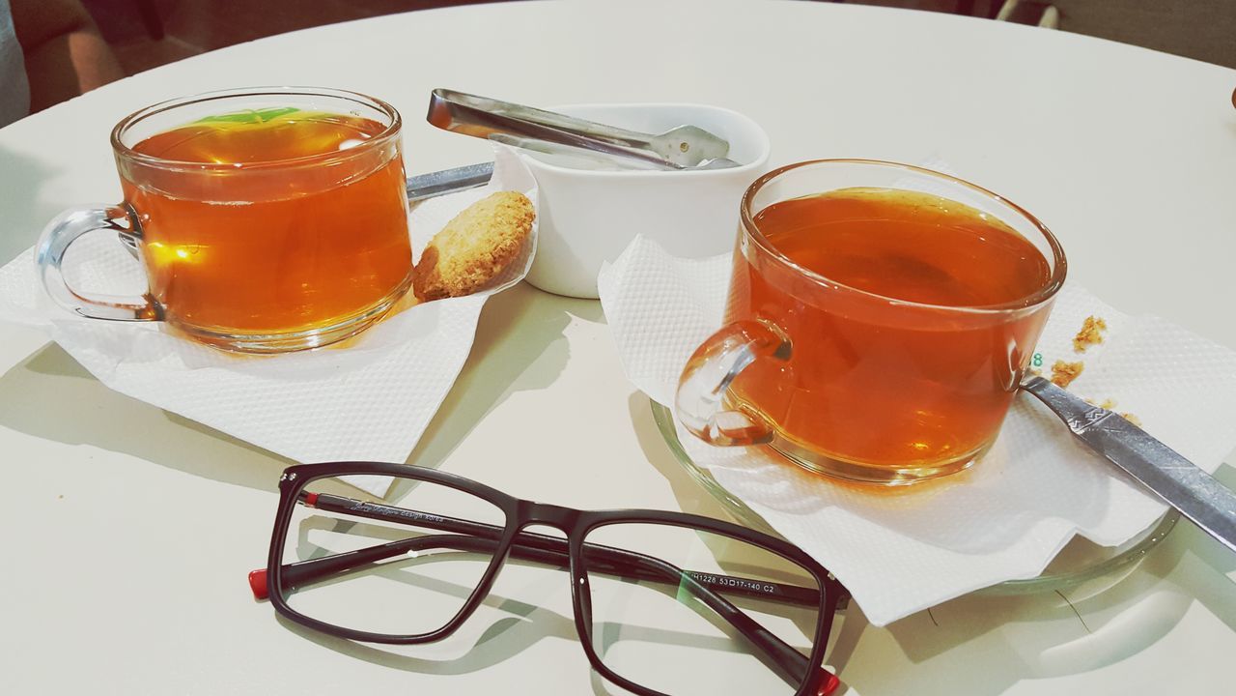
Checking: how far is the metal sugar tongs from my camera right now?
34.1 cm
Not the pixel distance, the real one: how far is the tea cup rim at x=894, y=301 from the metal sugar tongs at x=559, y=140?
14.7 cm
Is the glass saucer at x=1051, y=578 in excess of 57 cm from the lens? (yes/no)
no
Between the clear glass cup of tea at x=873, y=320 and the spot at x=565, y=330, what's closest to the camera?
the clear glass cup of tea at x=873, y=320
At what distance from the camera does the tea cup rim at x=894, y=301 appear?
23.5 cm
